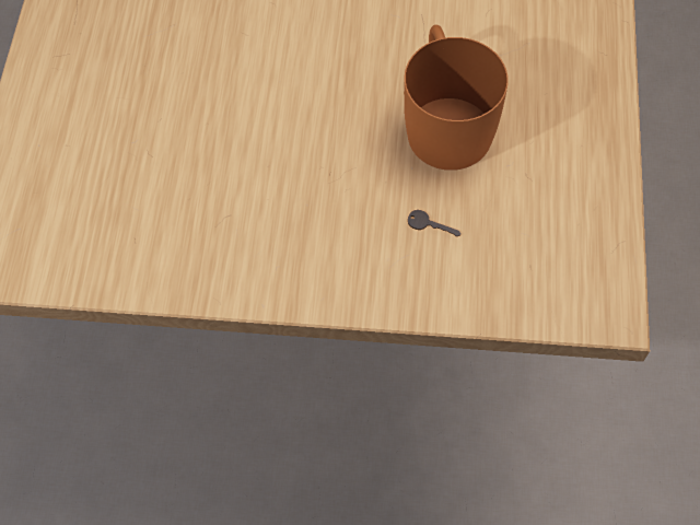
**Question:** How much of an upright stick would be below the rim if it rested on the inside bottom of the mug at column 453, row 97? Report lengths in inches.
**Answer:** about 3.5 inches

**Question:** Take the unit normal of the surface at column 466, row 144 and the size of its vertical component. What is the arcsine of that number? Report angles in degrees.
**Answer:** about 3 degrees

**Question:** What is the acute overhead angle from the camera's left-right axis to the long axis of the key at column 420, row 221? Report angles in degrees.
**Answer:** about 23 degrees

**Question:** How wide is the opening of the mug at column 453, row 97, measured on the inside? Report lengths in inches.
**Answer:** about 3.7 inches

